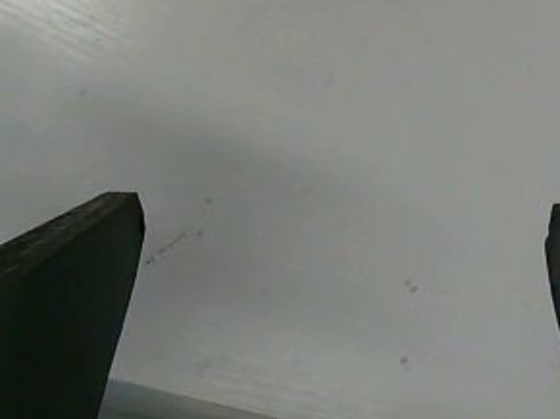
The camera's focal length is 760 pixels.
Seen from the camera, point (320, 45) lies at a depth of 13.6 in.
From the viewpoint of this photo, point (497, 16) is 14.7 in away.
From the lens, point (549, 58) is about 15.3 in away.
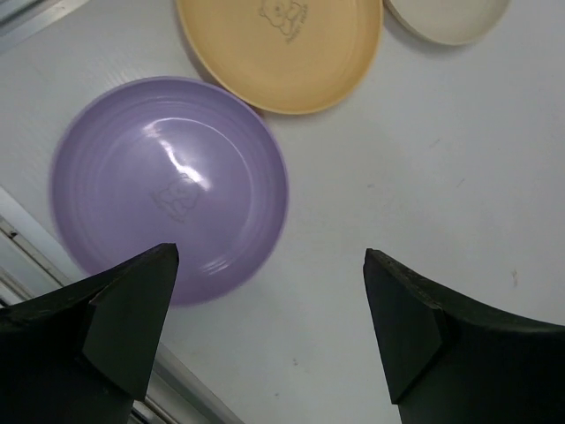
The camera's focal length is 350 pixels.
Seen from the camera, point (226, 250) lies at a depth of 13.4 in.
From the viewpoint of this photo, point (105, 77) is 11.5 in away.
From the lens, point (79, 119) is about 10.6 in away.
